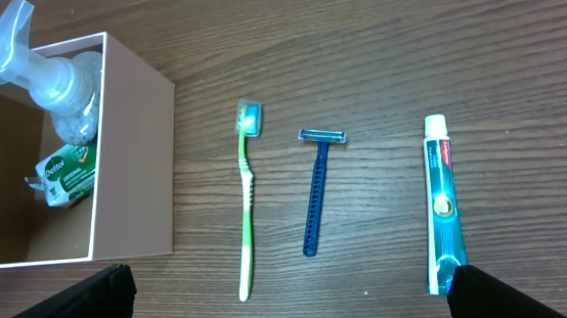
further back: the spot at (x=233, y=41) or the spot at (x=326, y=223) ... The spot at (x=233, y=41).
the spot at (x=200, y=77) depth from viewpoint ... 37 cm.
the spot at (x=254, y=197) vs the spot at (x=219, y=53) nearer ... The spot at (x=254, y=197).
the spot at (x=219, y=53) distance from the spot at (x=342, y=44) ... 14 cm.
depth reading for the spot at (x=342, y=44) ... 34 cm.
